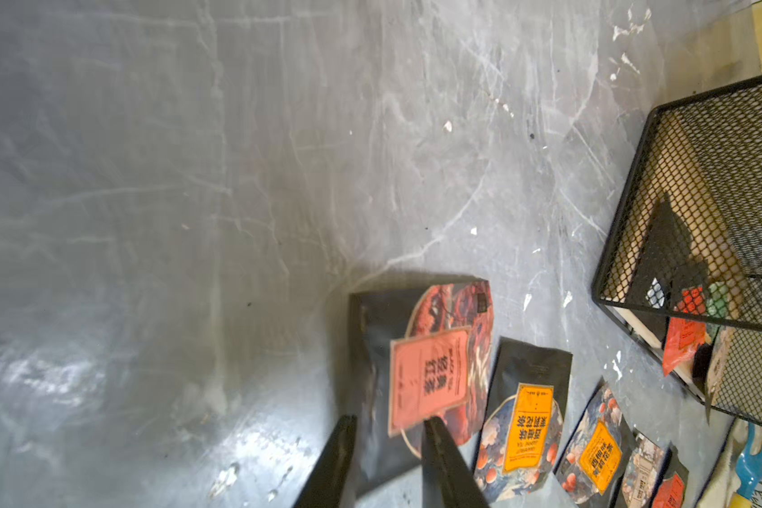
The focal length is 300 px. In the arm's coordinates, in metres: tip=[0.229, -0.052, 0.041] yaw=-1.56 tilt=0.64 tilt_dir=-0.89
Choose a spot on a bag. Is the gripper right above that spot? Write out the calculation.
Bag: pixel (522, 428)
Spot straight below the gripper: (340, 381)
Error right in the image ≈ 0.117 m
Error up in the image ≈ -0.054 m
Image right, in the arm's axes = (cos(yaw), sin(yaw)) = (cos(-1.56), sin(-1.56)) = (0.011, -1.000)
Image up, in the arm's axes = (-sin(yaw), cos(yaw)) = (1.000, 0.011)
Move = error right * image right + error up * image up = 0.117 * (0.011, -1.000) + (-0.054) * (1.000, 0.011) = (-0.053, -0.118) m
New position = tip + move = (0.229, -0.052) + (-0.053, -0.118) = (0.176, -0.170) m
Distance to move = sqrt((-0.053)^2 + (-0.118)^2) = 0.129 m
Lined up (within 0.02 m)? 0.129 >= 0.02, so no
